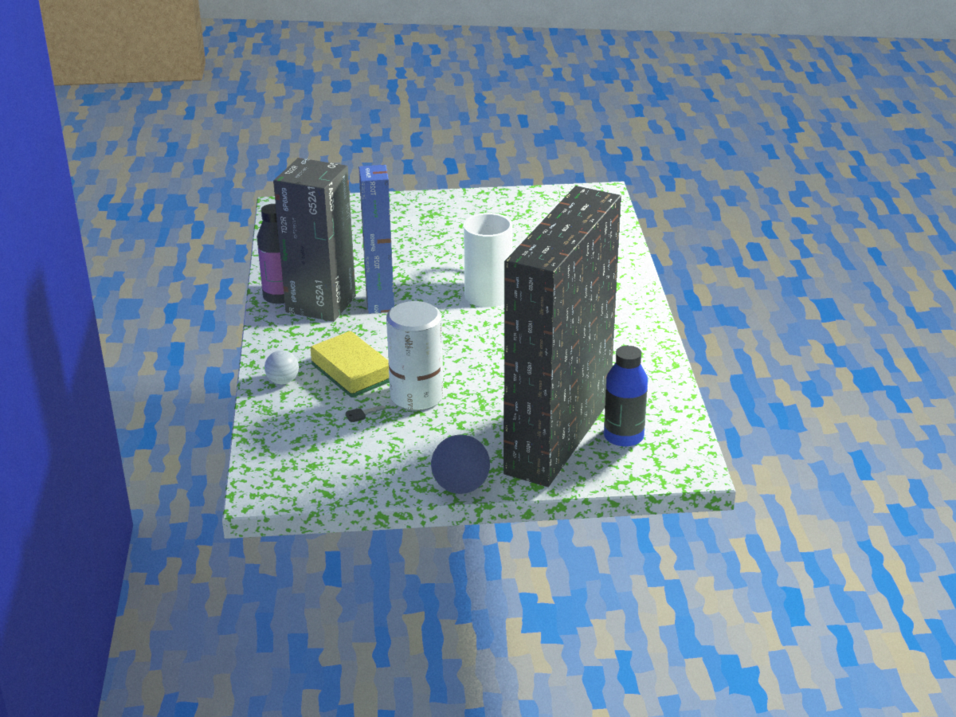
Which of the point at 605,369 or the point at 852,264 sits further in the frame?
the point at 852,264

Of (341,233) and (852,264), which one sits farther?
(852,264)

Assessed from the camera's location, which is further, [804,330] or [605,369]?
[804,330]

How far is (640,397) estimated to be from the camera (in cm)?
167.8

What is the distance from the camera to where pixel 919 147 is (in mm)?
3901

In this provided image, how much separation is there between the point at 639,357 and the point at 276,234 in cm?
55.7

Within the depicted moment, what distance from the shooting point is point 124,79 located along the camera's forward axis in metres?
4.304

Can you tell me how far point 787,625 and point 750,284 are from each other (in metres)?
1.112

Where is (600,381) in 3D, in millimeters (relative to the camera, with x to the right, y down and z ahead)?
(146, 27, 1732)

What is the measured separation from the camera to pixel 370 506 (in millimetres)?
1622

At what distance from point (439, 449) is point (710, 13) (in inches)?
130.02

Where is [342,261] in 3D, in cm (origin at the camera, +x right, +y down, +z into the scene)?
(-18.2, -12.9, 193.5)

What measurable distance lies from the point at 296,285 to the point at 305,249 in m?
0.061

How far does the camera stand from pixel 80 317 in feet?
7.387

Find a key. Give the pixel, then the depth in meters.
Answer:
[362, 413], 1.764 meters

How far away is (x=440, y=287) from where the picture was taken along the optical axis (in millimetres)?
2021

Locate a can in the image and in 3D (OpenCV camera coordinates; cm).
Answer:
(415, 355), at (-7.5, -0.3, 172.6)

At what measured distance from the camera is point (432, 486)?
1.651 metres

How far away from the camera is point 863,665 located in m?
2.307
